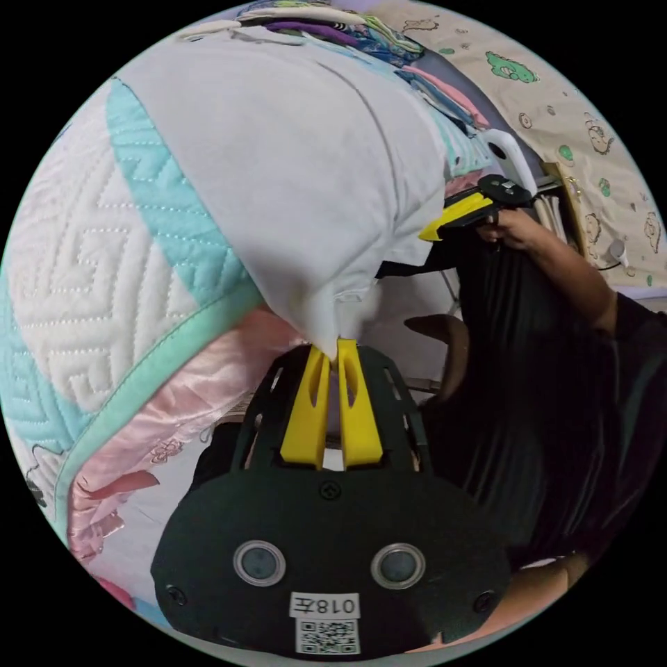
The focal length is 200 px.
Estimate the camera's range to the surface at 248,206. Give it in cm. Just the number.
7.4
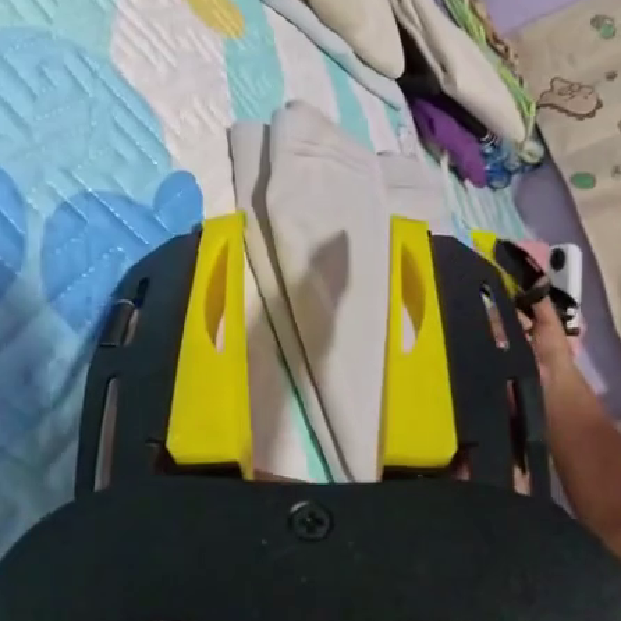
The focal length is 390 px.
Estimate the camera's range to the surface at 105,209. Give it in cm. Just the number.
14.3
